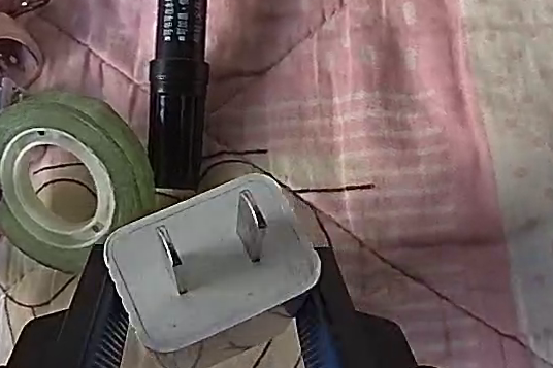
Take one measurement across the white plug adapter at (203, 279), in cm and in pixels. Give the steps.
True size ≈ 3.2 cm
Edge pixels: (128, 312), (302, 237)
Apparent size = √((302 - 128)² + (312 - 237)²) = 189 px
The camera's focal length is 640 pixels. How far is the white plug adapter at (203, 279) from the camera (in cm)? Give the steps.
Depth = focal length × true size / apparent size = 640 × 3.2 / 189 = 10.8 cm
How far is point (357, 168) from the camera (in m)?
0.155
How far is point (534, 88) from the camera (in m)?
0.146
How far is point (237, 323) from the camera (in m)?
0.099
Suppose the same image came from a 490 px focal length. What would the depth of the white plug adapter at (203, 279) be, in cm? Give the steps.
Depth = focal length × true size / apparent size = 490 × 3.2 / 189 = 8.3 cm
